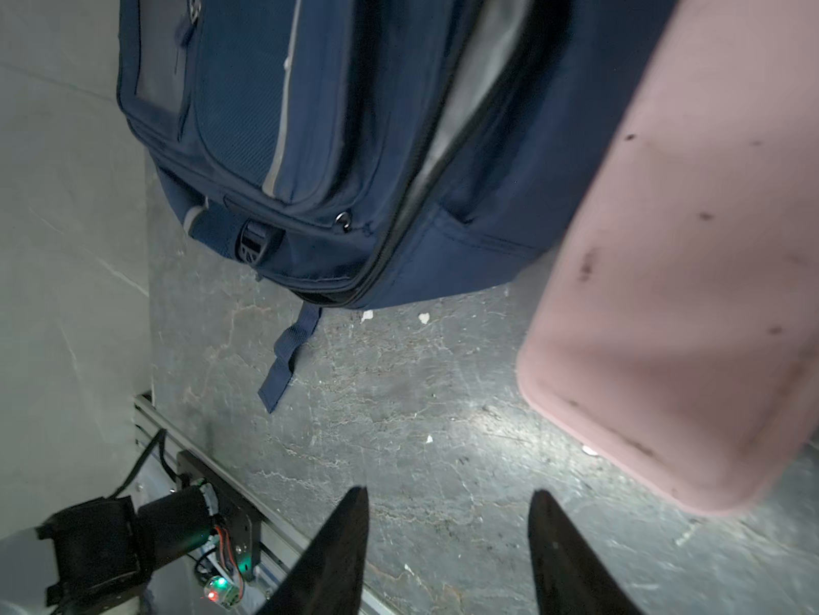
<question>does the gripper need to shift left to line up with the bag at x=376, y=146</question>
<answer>yes</answer>
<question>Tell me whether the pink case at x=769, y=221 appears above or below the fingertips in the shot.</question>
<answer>above</answer>
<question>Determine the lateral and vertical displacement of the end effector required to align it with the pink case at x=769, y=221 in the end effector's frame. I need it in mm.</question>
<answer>right 97 mm and up 63 mm</answer>
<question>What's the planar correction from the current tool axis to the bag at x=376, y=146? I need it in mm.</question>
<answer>left 31 mm and up 78 mm</answer>
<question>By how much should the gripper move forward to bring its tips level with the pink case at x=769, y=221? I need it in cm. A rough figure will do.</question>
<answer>4 cm</answer>
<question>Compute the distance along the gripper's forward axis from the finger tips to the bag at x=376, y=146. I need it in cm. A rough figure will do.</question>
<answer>11 cm</answer>
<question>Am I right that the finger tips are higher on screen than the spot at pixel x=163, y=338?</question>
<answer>no</answer>
